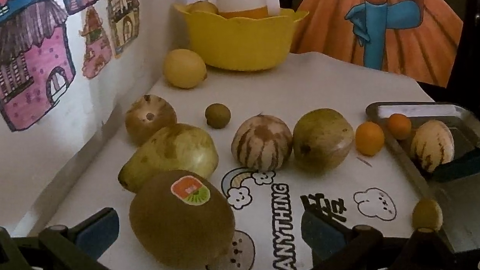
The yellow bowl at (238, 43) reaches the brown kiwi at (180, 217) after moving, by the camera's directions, 5.6 centimetres to the left, 18.0 centimetres down and 24.7 centimetres back.
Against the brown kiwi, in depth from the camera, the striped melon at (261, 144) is farther.
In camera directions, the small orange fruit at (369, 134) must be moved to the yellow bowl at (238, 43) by 12.0 centimetres to the left, 13.2 centimetres up and 13.6 centimetres forward.
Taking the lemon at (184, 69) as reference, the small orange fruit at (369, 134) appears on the right side in the photo.
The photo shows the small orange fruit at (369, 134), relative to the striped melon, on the right.
